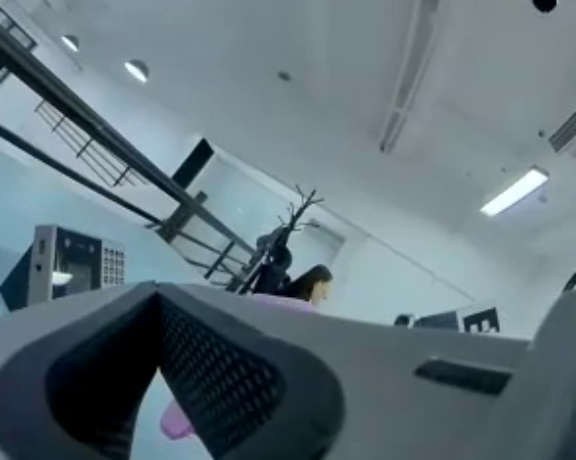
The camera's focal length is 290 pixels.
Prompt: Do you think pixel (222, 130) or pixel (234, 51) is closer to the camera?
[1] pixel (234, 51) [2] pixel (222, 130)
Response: [1]

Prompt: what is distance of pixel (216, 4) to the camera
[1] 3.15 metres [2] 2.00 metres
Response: [1]

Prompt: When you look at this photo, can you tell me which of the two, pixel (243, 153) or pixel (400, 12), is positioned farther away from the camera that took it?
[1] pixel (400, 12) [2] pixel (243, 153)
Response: [2]

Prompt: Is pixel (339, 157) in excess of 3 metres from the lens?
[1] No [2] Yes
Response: [2]

